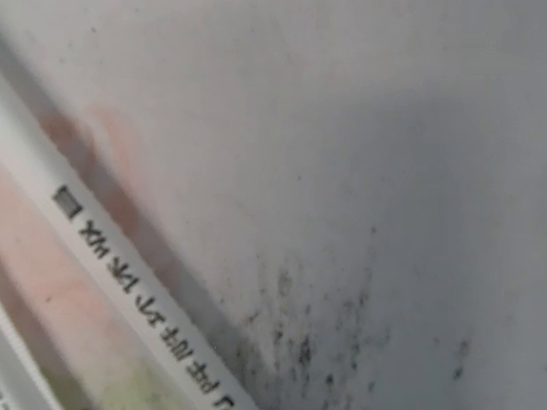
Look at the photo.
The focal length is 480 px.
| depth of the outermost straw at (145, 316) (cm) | 9.4 |
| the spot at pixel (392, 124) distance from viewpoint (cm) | 8.5 |
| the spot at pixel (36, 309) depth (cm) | 9.5 |
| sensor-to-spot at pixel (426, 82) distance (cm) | 8.3 |
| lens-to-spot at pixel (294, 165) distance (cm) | 8.7 |
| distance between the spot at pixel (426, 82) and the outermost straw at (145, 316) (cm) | 6.7 |
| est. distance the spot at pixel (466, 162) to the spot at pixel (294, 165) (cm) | 3.1 |
